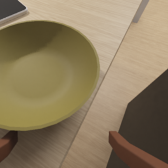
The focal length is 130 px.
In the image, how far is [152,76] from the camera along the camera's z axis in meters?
1.289

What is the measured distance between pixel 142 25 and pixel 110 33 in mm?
1702

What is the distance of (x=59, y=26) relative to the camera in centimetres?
18.9

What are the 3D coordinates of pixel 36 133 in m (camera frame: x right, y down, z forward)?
(-0.054, 0.056, 0.138)

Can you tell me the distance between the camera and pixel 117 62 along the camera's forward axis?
132.7 centimetres

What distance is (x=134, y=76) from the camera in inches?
49.85

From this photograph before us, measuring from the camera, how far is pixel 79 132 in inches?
36.81

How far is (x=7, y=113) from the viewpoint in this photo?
12.7 centimetres

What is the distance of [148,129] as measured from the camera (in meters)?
0.590

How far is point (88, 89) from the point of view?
0.143m

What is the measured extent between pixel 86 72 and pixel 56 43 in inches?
2.85

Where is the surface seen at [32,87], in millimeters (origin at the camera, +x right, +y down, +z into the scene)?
(-69, 5, 162)

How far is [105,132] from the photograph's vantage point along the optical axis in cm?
96.5

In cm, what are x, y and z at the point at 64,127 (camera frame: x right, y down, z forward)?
(-2.3, 5.1, 14.6)
